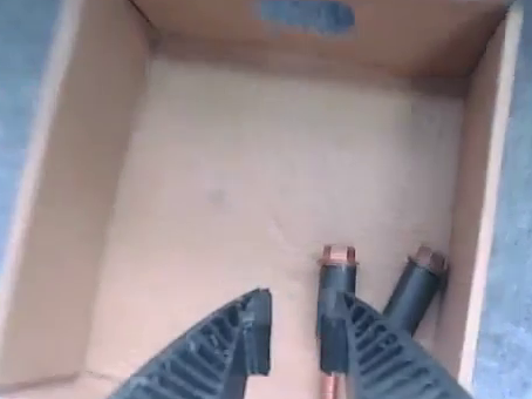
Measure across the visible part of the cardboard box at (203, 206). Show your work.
True span ≈ 19.3 cm
Edge pixels: (22, 179), (490, 249)
Apparent span = √((490 - 22)² + (249 - 179)²) = 473 px
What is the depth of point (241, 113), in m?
0.299
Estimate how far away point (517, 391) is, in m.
0.254
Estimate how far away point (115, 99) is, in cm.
26.9
